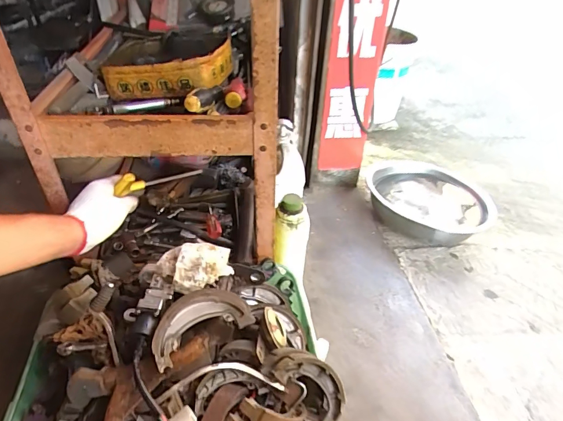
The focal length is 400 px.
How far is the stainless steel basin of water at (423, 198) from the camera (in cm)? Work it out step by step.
Edge pixels: (366, 174), (493, 224)
Actual span parallel to the image plane: about 39.1 cm
Apparent span = sqrt((493 - 366)^2 + (224 - 174)^2) = 136 px
Depth = focal length * actual span / apparent span = 400 * 39.1 / 136 = 115.0 cm
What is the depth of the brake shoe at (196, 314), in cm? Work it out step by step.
Edge pixels: (151, 350), (244, 300)
Actual span parallel to the image plane: about 12.9 cm
Apparent span = sqrt((244 - 151)^2 + (350 - 300)^2) = 106 px
Depth = focal length * actual span / apparent span = 400 * 12.9 / 106 = 48.7 cm
